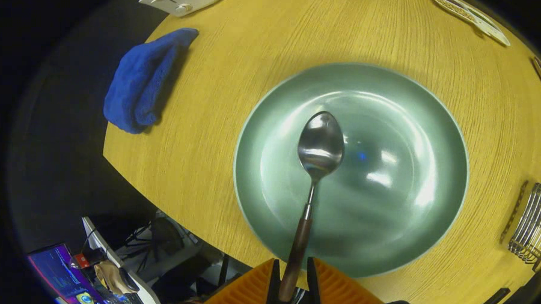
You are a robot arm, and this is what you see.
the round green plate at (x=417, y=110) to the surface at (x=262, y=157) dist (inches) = 6.1
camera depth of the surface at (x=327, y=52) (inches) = 7.3
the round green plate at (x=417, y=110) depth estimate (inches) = 5.4
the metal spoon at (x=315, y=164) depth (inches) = 6.5
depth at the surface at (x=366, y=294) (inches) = 2.6
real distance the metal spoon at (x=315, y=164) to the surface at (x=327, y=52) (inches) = 5.6
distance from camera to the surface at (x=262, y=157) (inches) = 7.5
